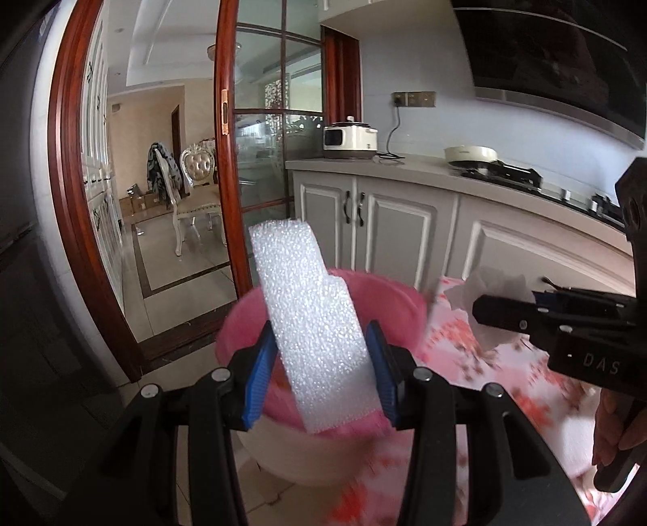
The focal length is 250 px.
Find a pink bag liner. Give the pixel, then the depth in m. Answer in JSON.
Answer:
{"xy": [404, 297], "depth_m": 0.314}

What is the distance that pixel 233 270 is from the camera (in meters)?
1.226

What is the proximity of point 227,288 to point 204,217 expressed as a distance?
1895mm

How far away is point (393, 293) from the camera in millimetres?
332

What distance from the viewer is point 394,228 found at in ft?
2.703

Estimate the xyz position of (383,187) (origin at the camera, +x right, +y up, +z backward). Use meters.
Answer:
(0.204, 0.265, -0.792)

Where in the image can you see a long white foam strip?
[299, 279]

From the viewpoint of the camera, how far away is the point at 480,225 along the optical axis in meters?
0.598

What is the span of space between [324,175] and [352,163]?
0.168 metres

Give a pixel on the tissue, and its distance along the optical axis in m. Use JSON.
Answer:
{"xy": [497, 283], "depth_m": 0.130}

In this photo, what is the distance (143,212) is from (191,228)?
2.043 m

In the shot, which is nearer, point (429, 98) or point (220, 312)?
point (429, 98)

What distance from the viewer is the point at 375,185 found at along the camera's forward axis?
815 millimetres

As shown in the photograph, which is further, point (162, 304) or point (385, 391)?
point (162, 304)

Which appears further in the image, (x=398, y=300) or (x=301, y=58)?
(x=301, y=58)

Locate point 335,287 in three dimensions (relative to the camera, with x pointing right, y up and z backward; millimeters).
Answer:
(6, -10, -118)

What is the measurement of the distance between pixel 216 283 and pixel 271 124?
3.757 feet

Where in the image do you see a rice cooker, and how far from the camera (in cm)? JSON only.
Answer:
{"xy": [350, 140], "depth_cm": 105.7}

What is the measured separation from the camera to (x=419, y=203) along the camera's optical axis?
2.364 ft

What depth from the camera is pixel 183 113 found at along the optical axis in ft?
11.092

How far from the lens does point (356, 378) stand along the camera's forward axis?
98mm
